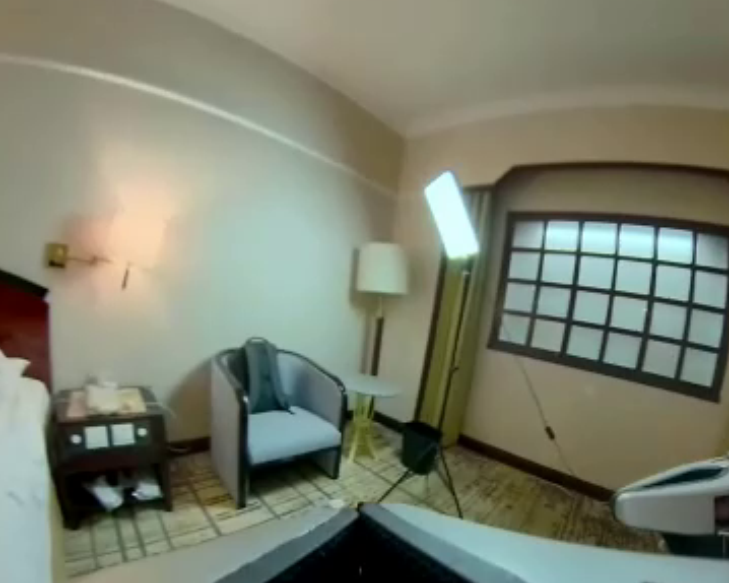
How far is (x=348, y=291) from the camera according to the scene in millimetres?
2651

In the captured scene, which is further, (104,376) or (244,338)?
(244,338)

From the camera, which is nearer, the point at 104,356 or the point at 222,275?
the point at 104,356

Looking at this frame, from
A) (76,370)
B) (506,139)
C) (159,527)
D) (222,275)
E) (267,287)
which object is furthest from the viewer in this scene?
(506,139)

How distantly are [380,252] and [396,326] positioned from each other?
763 mm

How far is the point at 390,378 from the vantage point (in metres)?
2.771

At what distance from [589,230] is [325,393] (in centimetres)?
228.4

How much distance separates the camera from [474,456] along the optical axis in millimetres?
2300

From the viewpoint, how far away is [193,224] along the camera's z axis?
5.601 feet

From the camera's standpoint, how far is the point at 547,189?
7.699ft

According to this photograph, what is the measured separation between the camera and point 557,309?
2181 millimetres

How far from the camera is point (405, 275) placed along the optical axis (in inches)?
96.45

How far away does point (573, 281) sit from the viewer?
6.984 ft

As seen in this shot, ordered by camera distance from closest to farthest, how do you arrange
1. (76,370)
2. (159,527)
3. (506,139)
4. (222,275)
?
1. (159,527)
2. (76,370)
3. (222,275)
4. (506,139)

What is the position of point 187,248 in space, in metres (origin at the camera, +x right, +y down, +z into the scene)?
(-1.030, -0.279, 1.687)

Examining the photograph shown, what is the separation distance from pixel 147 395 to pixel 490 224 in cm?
271.0

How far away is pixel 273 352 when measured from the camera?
6.114ft

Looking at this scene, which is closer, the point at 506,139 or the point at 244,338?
the point at 244,338

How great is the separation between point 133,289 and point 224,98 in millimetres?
1299

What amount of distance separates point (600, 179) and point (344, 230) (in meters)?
2.082

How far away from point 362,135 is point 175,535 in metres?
3.080

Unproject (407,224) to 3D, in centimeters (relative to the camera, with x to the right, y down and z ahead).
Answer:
(40.1, -64.2, 293.7)

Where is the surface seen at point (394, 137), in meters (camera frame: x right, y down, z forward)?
(0.295, -1.526, 2.959)
